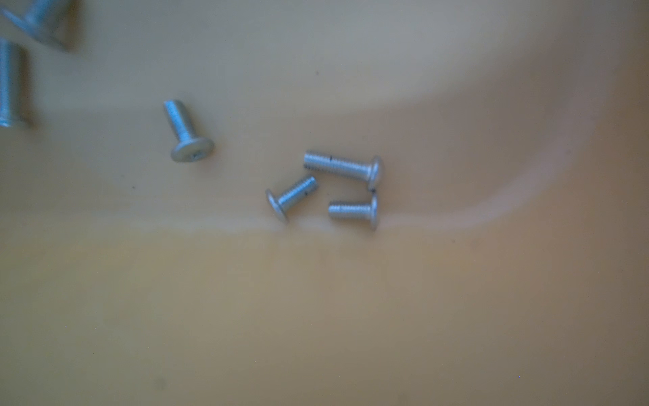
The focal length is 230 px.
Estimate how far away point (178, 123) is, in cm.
6.7
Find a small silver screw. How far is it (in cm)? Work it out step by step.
Location: (368, 172)
Edge pixels: (305, 168), (382, 174)
Apparent size = √((382 − 305)² + (174 − 168)²) = 77 px
True size ≈ 2.3 cm
Depth = focal length × true size ÷ apparent size = 230 × 2.3 ÷ 77 = 6.9 cm
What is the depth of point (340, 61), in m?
0.062
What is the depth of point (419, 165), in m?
0.069
